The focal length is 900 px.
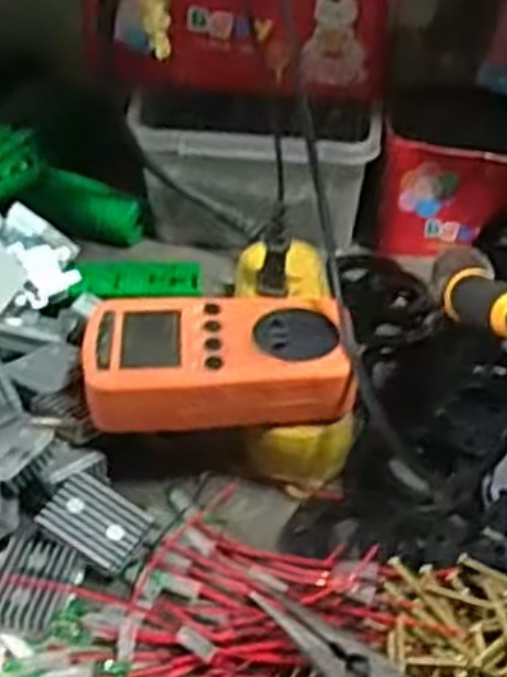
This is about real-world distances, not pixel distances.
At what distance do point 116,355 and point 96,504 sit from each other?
2.74 inches

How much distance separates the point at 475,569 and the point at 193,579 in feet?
0.42

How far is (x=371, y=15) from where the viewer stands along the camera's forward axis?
1.997 feet

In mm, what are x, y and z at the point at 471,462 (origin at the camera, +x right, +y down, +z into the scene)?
(111, 63, 450)

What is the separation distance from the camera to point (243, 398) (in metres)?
0.42

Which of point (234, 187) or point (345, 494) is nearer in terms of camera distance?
point (345, 494)

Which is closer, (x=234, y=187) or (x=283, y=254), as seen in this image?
(x=283, y=254)

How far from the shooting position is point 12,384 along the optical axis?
1.444ft

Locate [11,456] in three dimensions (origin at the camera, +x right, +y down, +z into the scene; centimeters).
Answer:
(-11.1, 5.5, 41.7)

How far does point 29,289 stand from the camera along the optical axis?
503mm

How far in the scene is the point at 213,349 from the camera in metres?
0.43

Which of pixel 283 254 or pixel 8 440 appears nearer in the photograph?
pixel 8 440

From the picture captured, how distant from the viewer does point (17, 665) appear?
0.36m

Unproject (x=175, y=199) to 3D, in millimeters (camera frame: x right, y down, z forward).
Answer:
(-52, -93, 623)

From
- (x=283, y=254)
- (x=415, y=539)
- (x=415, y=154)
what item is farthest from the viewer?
(x=415, y=154)

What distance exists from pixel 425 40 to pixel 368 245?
7.99 inches

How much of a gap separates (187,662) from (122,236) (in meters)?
0.34

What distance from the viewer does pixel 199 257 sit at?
65.3cm

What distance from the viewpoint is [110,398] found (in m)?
0.41

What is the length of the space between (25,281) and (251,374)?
0.15m

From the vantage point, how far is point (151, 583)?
398mm

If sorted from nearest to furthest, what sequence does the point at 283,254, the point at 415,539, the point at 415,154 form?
the point at 415,539
the point at 283,254
the point at 415,154

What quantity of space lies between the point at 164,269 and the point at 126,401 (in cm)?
18.4
